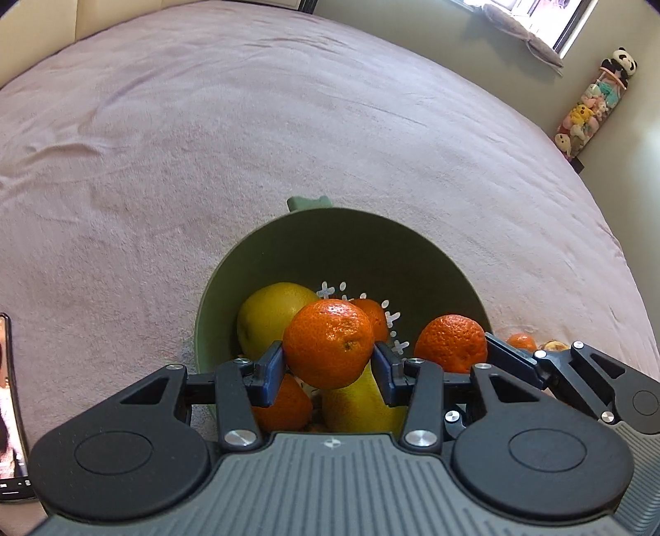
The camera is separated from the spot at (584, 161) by 67.2in.
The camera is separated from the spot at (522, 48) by 55.7in.
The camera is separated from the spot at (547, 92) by 63.5in.
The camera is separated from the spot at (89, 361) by 6.8in.
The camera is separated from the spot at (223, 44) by 22.7in.
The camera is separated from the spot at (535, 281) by 15.6in.
